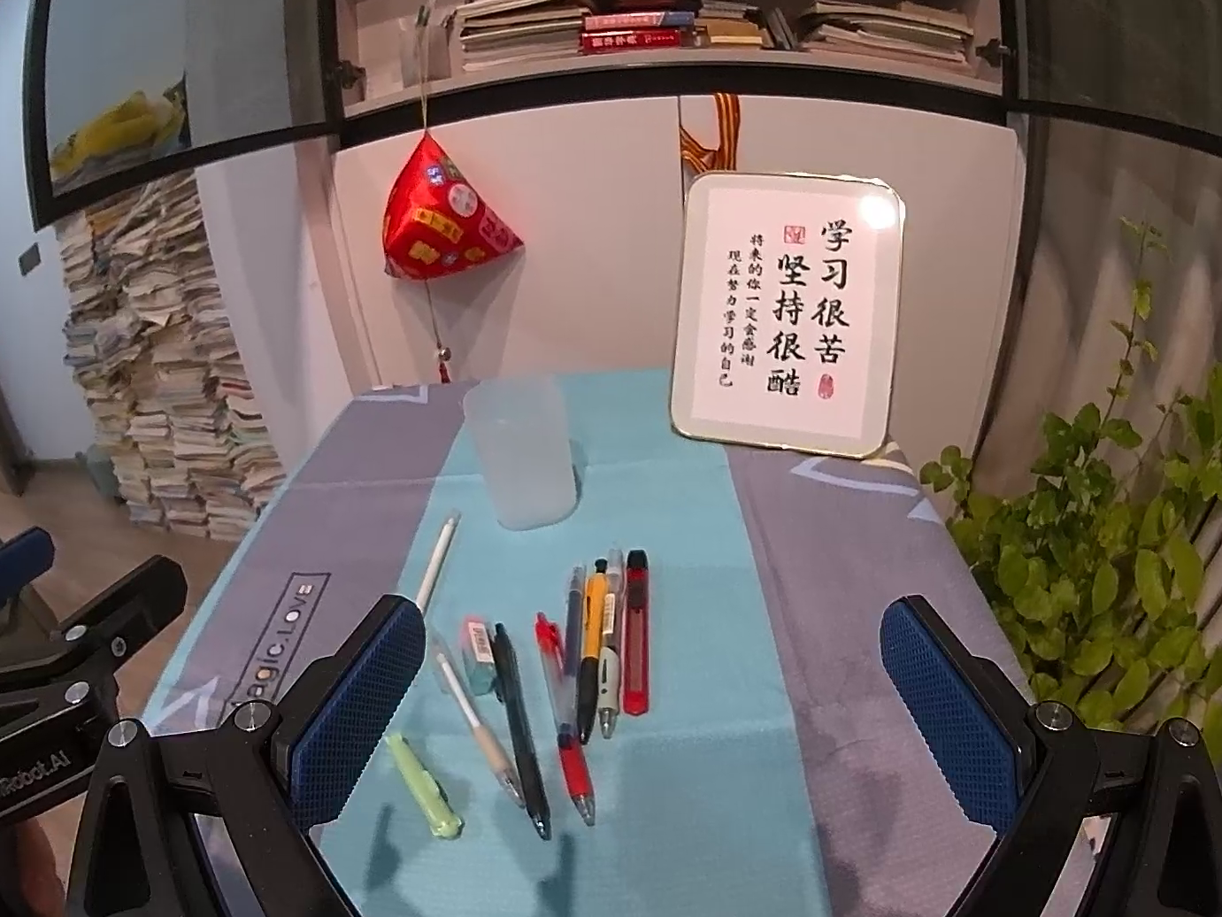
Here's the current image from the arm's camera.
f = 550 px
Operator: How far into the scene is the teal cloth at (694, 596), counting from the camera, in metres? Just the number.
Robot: 0.34
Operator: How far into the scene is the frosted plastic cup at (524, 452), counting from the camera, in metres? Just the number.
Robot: 0.36
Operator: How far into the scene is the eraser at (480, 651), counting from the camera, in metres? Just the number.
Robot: 0.28
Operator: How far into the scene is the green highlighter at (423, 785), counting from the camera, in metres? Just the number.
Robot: 0.21
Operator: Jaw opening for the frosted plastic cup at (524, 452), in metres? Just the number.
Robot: 0.07
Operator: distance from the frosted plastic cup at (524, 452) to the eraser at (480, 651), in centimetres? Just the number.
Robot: 14
